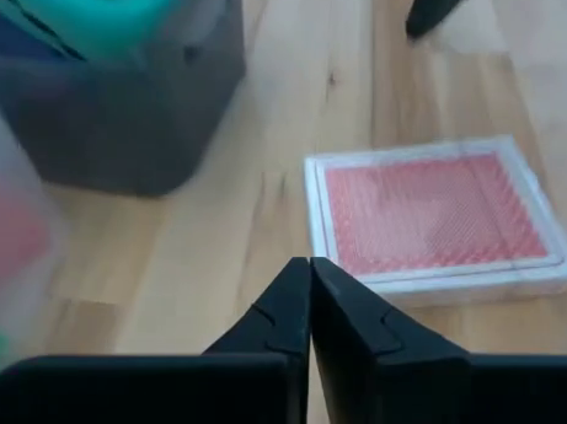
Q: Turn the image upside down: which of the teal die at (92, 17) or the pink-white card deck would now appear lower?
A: the teal die
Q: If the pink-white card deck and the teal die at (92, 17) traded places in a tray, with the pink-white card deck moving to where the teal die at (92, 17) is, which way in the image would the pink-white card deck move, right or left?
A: left
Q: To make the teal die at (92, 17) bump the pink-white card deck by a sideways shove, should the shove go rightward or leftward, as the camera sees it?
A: rightward
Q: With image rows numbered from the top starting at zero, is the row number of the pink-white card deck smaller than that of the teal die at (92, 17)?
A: no
